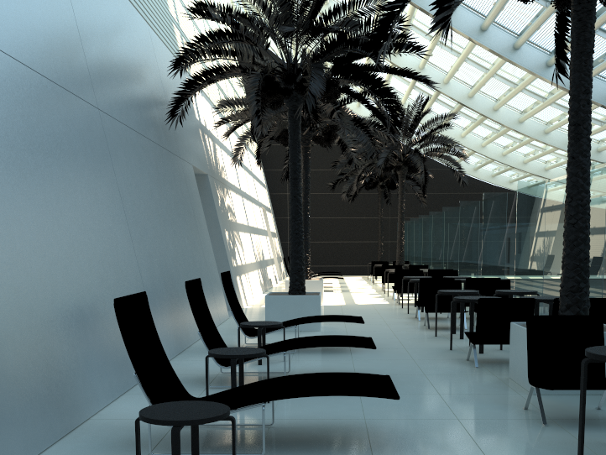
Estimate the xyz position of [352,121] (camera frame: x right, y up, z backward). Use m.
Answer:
(1.27, 2.64, -19.12)

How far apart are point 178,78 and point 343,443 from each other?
12.6 metres

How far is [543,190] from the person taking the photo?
13.0 metres

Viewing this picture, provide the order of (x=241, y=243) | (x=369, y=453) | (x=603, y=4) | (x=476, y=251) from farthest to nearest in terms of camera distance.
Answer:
(x=241, y=243), (x=476, y=251), (x=603, y=4), (x=369, y=453)

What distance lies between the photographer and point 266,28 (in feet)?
47.0

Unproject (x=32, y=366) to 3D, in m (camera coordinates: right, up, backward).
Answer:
(-2.07, -1.06, -5.54)

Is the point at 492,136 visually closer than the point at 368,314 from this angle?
No

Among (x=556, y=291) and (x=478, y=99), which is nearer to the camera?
(x=556, y=291)

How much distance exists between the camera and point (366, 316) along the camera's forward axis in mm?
15901

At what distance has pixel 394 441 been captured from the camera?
5.53 m

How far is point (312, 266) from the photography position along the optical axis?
38.3 metres

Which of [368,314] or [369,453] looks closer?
[369,453]

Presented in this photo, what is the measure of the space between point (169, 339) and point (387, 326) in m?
5.06

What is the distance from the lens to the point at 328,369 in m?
8.89

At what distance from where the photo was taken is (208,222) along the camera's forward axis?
57.7ft

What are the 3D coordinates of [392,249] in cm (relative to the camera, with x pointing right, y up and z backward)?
(464, -117, -3814)

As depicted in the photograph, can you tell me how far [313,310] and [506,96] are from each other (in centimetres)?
1349

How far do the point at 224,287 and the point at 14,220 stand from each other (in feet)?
15.2

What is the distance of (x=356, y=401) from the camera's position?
23.0 feet

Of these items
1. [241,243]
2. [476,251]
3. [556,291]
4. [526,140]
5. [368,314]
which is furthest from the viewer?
[526,140]

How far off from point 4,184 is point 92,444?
218 cm

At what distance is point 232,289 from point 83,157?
11.5 feet

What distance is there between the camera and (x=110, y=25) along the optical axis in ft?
37.0
